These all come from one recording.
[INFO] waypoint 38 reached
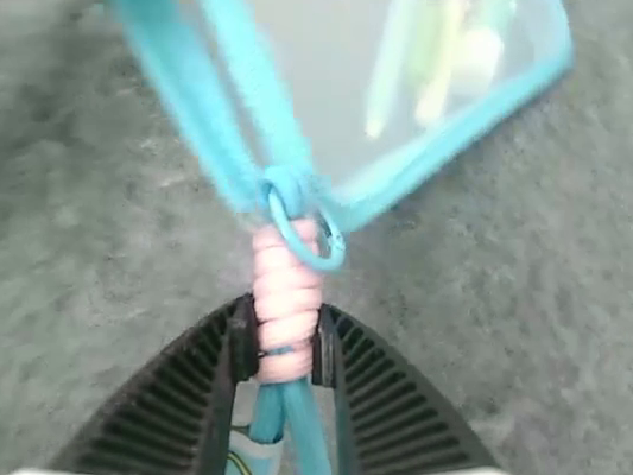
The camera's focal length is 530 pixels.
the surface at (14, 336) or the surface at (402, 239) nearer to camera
the surface at (14, 336)

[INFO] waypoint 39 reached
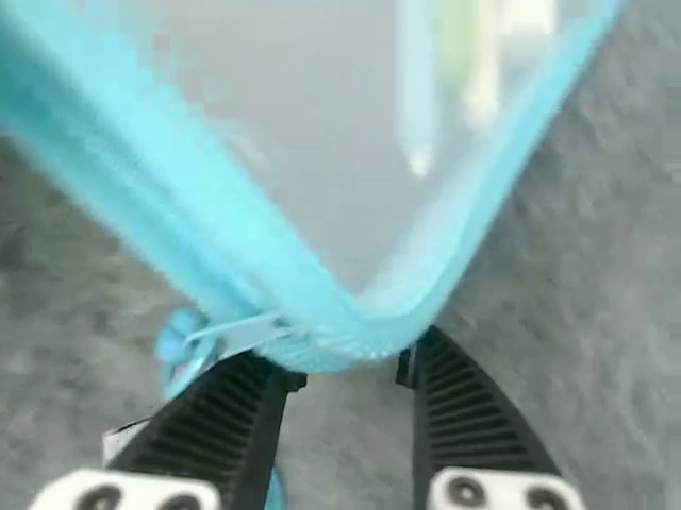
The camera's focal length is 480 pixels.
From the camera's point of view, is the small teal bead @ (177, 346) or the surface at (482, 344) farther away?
the surface at (482, 344)

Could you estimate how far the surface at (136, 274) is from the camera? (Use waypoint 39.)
16.4 cm

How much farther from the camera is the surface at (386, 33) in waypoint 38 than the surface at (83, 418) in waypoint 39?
8.9 cm

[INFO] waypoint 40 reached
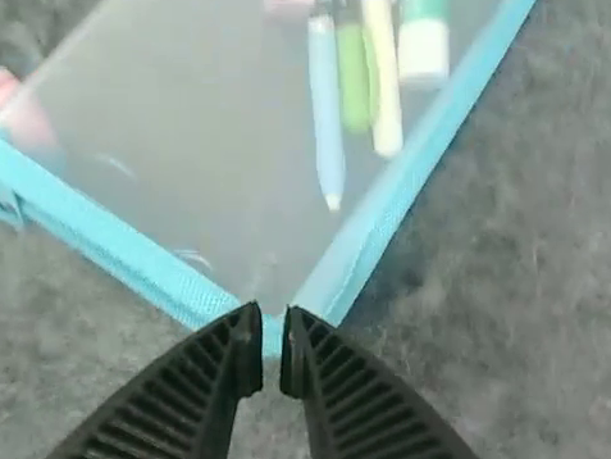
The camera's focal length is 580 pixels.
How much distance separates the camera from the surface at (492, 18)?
23.7 cm

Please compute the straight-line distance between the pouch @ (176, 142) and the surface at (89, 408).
9.3 cm

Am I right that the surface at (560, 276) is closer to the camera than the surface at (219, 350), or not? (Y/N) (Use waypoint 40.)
N

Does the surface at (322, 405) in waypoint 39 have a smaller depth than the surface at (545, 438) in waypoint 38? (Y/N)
Y

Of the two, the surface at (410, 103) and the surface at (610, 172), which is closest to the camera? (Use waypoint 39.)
the surface at (410, 103)

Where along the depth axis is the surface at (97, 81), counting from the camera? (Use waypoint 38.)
22.3 cm

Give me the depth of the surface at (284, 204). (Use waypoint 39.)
15.7 cm

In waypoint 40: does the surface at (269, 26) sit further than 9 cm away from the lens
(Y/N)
Y

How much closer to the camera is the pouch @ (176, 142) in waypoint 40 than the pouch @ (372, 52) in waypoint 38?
4.9 cm

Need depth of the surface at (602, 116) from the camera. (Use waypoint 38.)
27.8 cm

